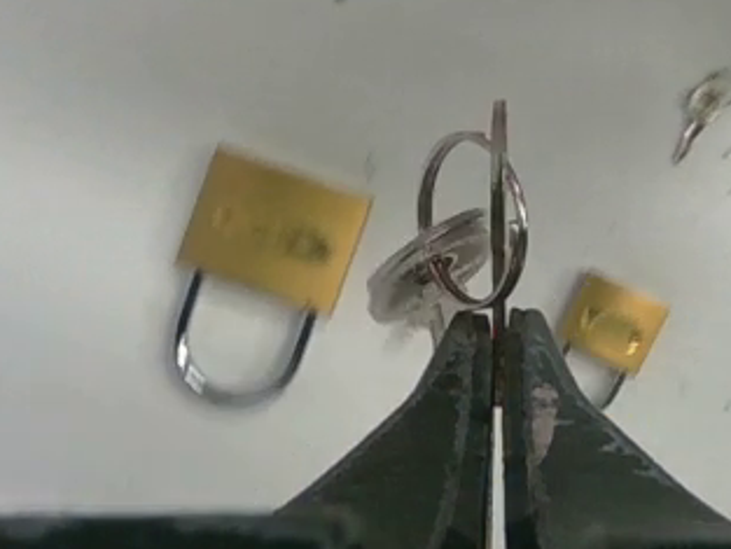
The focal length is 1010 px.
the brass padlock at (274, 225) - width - 6.4 cm
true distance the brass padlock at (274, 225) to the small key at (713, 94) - 19.0 cm
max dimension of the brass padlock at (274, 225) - 10.1 cm
